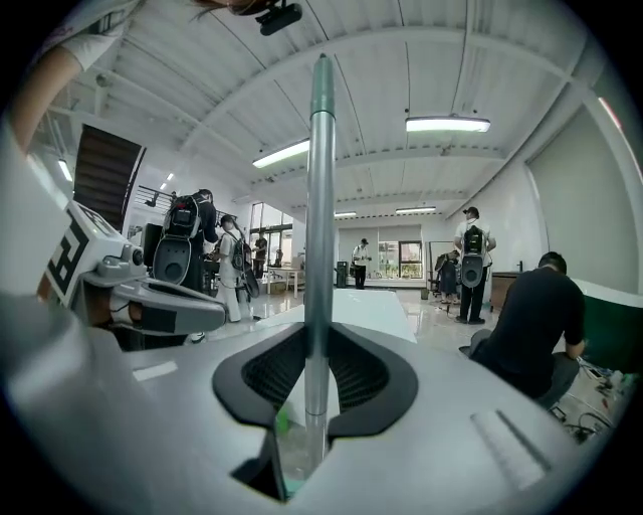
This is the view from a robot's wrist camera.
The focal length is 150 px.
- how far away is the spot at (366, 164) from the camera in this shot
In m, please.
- The z-distance from the camera to the spot at (366, 164) is 2.427 metres.
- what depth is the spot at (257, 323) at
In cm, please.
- From where the picture was taken, the spot at (257, 323) is about 69.6 centimetres away.
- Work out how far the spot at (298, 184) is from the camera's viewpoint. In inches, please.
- From where the picture was taken, the spot at (298, 184) is about 141.6 inches away.
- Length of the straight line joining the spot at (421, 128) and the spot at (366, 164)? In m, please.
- From the spot at (421, 128) to the spot at (366, 164) it is 1.170 metres.
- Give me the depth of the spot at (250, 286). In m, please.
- Along the camera's viewing axis, the spot at (250, 286) is 2.004 metres out.
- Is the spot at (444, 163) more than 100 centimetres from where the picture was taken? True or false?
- true
